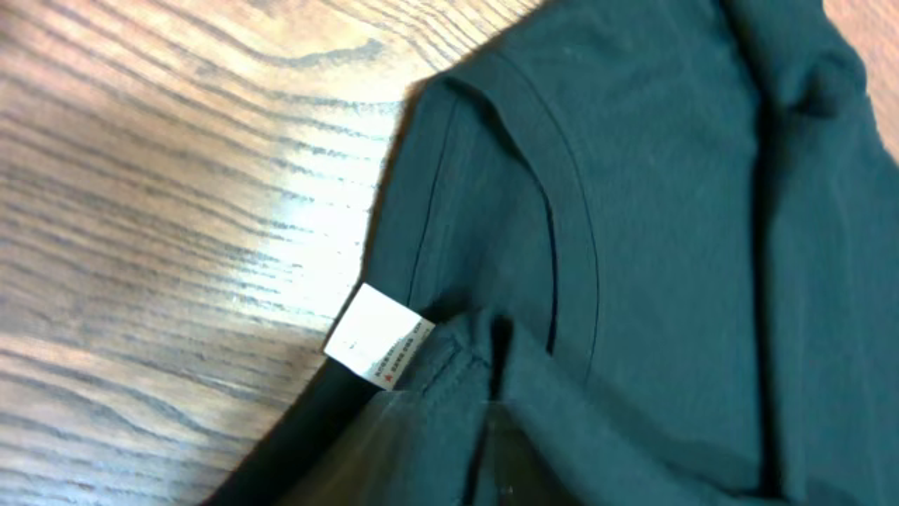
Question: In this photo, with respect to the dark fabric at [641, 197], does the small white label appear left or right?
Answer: Left.

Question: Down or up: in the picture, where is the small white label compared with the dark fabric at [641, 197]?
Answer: Down.

